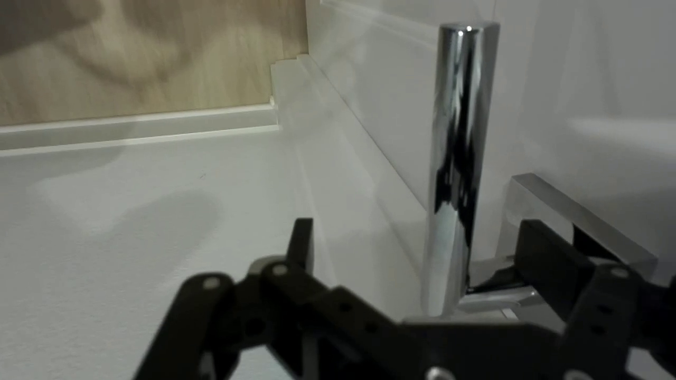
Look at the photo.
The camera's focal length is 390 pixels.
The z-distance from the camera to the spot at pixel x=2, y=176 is 79.7 cm.
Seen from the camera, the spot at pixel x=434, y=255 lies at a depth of 14.7 cm.
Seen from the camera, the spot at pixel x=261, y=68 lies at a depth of 105.9 cm.
